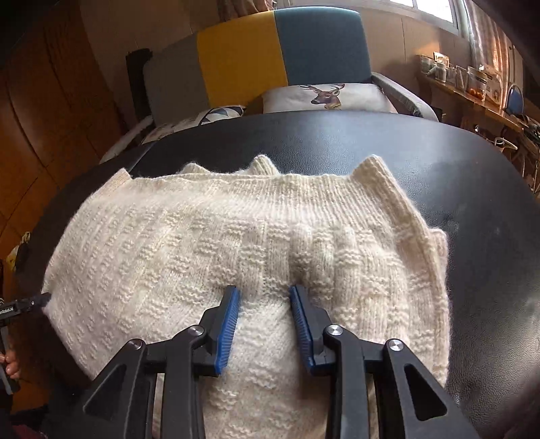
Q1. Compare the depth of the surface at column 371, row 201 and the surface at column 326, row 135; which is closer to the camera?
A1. the surface at column 371, row 201

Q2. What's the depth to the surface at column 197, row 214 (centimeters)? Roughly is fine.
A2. 16 cm

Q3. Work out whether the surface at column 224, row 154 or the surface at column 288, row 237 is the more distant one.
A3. the surface at column 224, row 154

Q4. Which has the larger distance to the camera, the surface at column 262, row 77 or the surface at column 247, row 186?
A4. the surface at column 262, row 77

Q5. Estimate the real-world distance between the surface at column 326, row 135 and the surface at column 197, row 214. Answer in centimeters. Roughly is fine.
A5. 24 cm

